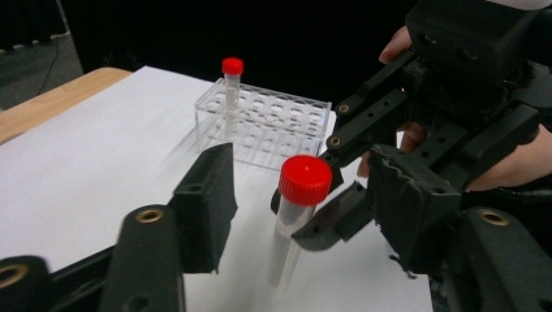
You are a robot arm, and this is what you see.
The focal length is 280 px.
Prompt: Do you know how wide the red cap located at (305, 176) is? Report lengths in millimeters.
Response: about 21 millimeters

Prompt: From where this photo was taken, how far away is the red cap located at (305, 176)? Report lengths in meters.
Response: about 0.114 meters

